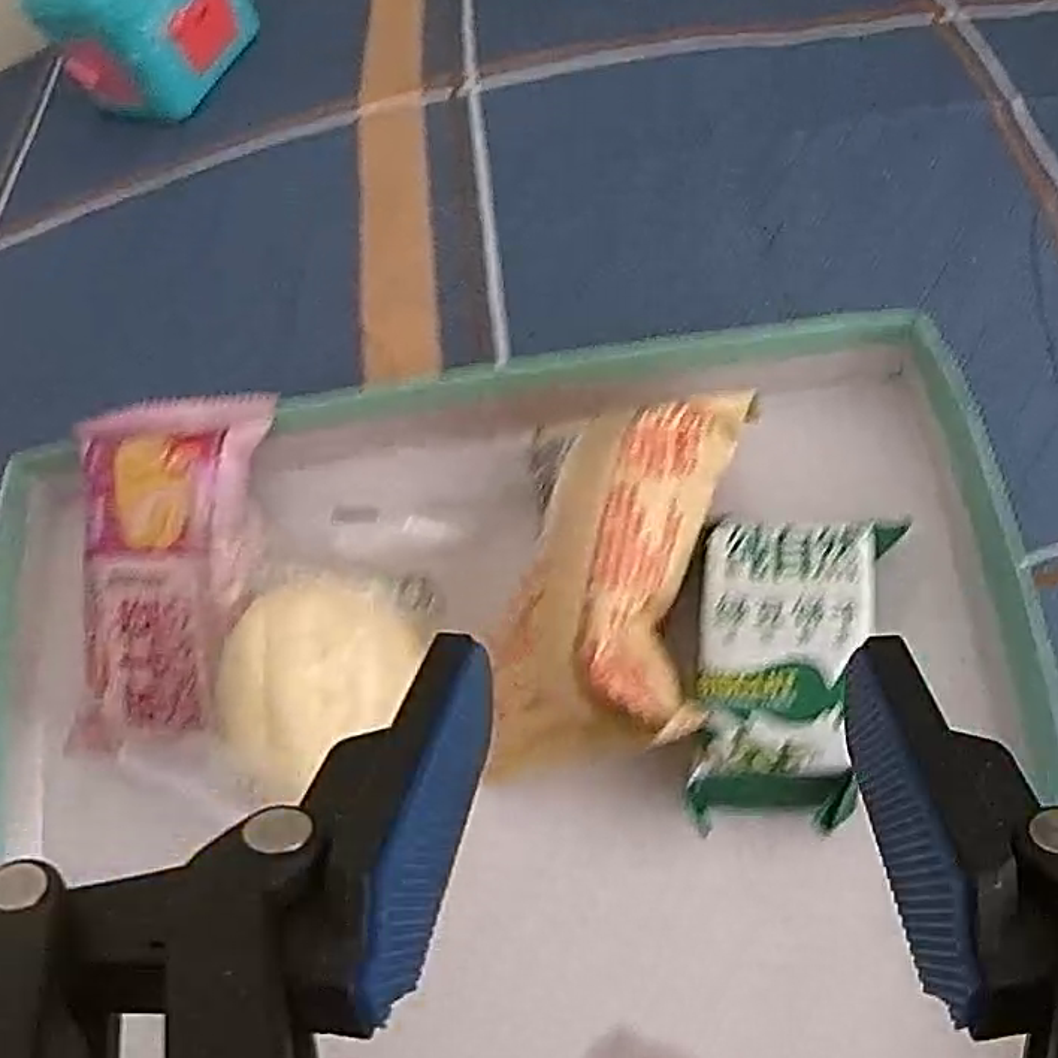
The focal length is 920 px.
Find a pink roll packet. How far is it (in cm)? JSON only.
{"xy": [174, 523], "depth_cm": 22.0}
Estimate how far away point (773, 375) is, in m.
0.26
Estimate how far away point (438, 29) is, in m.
0.36
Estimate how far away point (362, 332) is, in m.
0.29
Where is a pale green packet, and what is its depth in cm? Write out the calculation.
Location: (788, 598)
Endpoints: (780, 807), (806, 525)
Size in pixels = √((806 − 780)² + (807 − 525)²) = 283 px
Real size ≈ 6.9 cm
Depth = focal length × real size ÷ size in pixels = 920 × 6.9 ÷ 283 = 22.4 cm
